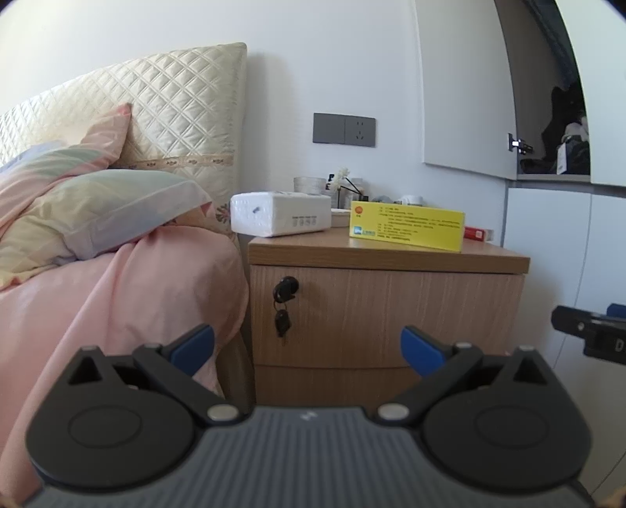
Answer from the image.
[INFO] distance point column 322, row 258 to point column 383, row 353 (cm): 15.5
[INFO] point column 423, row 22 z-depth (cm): 61.3
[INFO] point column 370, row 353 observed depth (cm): 36.7
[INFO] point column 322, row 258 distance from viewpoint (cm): 33.3
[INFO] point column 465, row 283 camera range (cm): 34.6
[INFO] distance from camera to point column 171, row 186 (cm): 40.8
